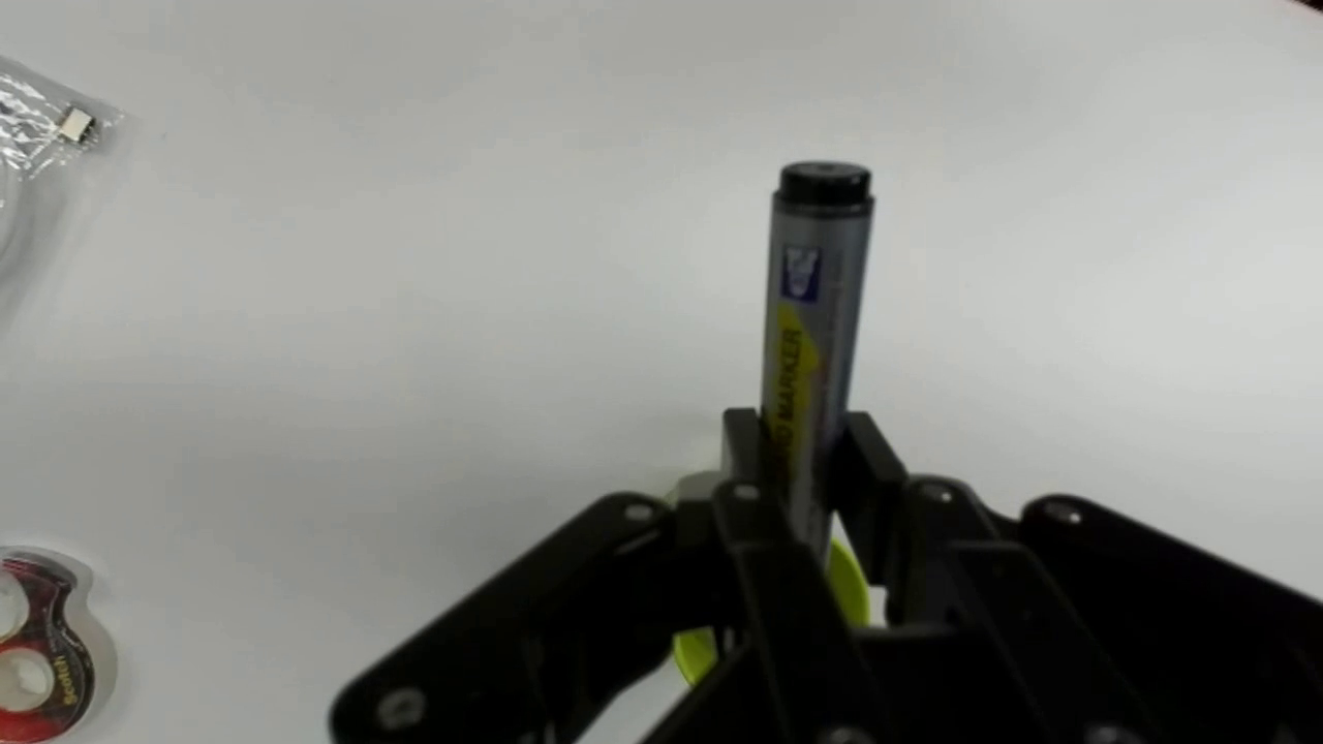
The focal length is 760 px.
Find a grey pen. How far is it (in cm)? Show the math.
Pixel: (811, 311)
Edge pixels: (763, 354), (851, 365)
Size in the image = sqrt((851 - 763)**2 + (365 - 354)**2) = 89 px
Physical size ~ 1.7 cm
Distance from the camera = focal length * physical size / size in the image = 760 * 1.7 / 89 = 14.5 cm
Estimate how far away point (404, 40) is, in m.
0.360
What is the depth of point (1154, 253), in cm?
42.4
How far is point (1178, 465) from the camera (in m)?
0.437
